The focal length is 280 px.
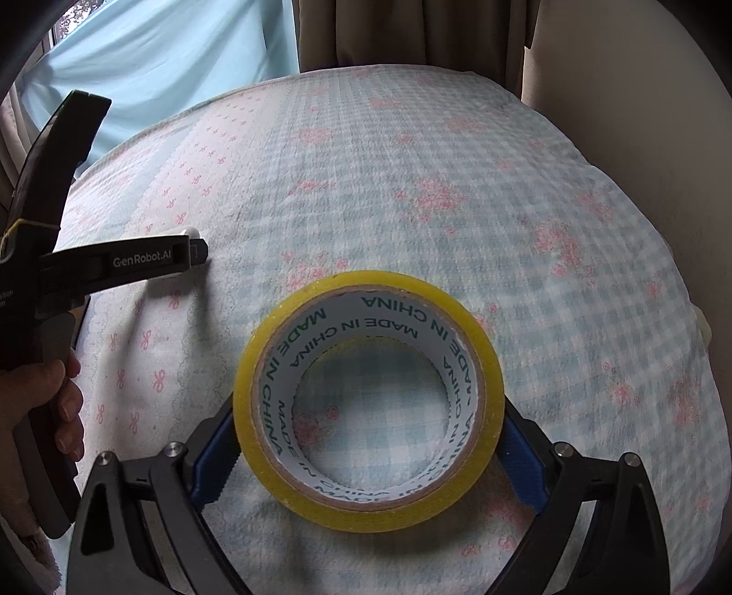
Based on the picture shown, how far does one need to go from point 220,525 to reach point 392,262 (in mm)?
176

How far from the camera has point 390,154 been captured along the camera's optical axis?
221mm

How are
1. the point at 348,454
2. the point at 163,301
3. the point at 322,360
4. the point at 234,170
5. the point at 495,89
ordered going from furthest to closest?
the point at 495,89 → the point at 234,170 → the point at 163,301 → the point at 322,360 → the point at 348,454

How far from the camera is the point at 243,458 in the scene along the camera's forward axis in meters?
0.114

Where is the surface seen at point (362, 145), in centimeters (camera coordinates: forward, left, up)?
(23.3, 0.3, 15.9)

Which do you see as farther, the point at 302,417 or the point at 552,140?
the point at 552,140

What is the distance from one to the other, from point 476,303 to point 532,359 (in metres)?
0.043

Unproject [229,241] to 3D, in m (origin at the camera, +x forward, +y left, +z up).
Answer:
(0.186, 0.101, 0.053)

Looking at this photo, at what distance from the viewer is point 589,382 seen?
112 millimetres

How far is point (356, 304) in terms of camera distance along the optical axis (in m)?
0.112

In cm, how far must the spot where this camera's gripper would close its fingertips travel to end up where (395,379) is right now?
1.4

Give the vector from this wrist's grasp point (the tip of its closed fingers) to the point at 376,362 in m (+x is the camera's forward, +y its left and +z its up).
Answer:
(0.007, -0.004, 0.012)

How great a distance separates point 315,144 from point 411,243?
0.539 ft

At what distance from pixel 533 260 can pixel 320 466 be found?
171 mm

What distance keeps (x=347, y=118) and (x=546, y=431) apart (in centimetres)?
34.5

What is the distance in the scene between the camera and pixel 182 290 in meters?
0.171

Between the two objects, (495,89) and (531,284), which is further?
(495,89)

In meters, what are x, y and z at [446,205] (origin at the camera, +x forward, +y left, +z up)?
(0.183, -0.057, 0.076)

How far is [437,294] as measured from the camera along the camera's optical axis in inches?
4.14

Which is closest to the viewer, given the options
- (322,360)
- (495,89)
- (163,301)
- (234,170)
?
(322,360)

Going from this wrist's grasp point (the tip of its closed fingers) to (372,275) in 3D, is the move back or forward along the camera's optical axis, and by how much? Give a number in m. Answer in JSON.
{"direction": "back", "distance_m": 0.019}

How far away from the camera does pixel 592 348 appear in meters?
0.121

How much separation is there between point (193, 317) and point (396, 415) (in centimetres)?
14.0

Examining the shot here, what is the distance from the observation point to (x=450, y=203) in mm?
184

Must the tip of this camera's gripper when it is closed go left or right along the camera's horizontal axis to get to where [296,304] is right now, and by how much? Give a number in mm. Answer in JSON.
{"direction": "left", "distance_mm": 28}

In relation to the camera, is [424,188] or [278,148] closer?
[424,188]

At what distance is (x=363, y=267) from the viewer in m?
0.164
